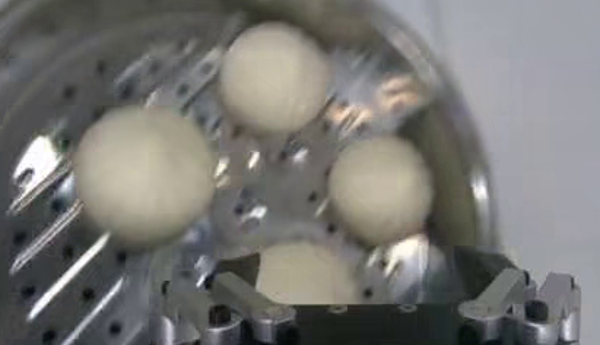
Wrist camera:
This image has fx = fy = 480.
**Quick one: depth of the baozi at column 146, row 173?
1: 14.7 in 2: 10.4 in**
2: 10.4 in

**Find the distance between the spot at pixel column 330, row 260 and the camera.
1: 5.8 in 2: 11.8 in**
2: 11.8 in

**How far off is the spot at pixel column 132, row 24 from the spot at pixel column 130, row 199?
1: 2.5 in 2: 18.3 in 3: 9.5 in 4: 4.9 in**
4: 4.9 in

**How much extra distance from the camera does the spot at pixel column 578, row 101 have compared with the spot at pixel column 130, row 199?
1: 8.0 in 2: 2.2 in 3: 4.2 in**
1: 8.0 in

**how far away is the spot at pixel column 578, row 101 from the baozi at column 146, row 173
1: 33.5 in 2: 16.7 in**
2: 16.7 in

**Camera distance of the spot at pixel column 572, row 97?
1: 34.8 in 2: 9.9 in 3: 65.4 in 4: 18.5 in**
4: 18.5 in

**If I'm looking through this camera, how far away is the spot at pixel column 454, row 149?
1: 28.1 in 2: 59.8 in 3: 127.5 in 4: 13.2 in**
4: 13.2 in

